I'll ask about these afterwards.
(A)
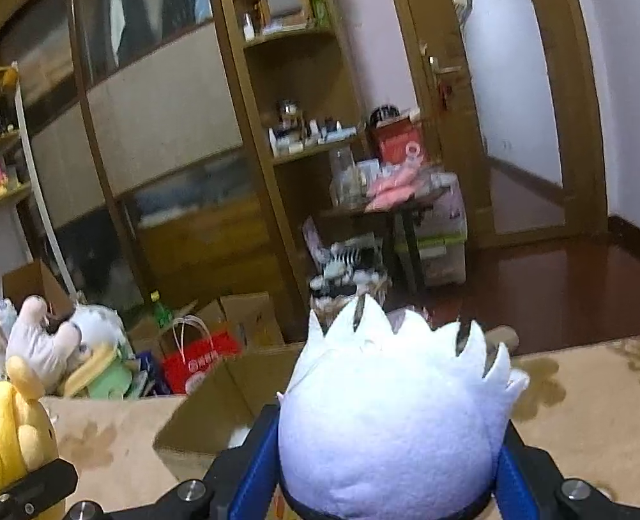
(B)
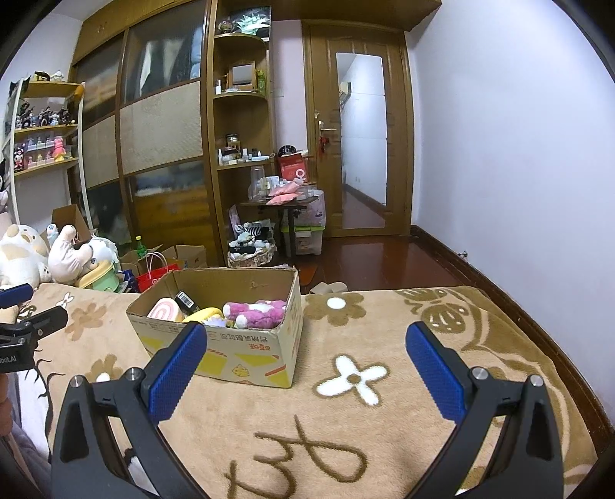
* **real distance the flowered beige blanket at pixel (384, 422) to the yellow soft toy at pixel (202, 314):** 0.3 meters
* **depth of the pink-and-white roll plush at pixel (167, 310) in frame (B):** 0.3 meters
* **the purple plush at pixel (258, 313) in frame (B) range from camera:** 0.3 meters
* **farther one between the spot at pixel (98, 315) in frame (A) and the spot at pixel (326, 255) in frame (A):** The spot at pixel (326, 255) in frame (A)
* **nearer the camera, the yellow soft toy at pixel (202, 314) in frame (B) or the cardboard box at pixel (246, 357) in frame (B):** The cardboard box
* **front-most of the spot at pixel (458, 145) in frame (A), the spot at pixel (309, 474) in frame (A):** The spot at pixel (309, 474) in frame (A)
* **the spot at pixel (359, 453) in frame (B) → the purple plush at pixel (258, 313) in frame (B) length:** 0.2 meters
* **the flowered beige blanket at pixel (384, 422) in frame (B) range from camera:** 0.2 meters
